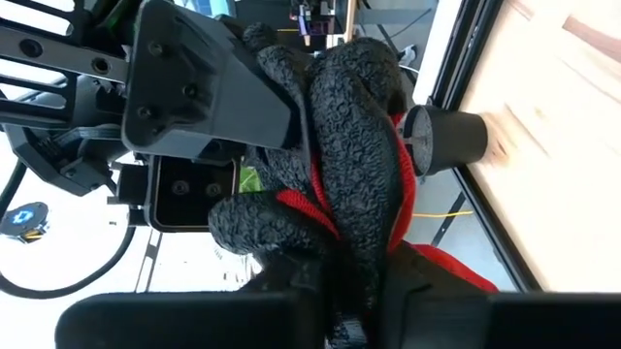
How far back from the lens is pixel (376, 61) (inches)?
Roughly 3.6 inches from the viewpoint.
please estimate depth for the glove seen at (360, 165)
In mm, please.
The camera is 83 millimeters from the glove seen at (360, 165).
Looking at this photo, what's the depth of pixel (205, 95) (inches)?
4.5 inches or so.
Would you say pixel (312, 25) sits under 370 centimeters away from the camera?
Yes
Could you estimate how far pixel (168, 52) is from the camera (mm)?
About 117 millimeters from the camera.
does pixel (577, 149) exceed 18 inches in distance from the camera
No
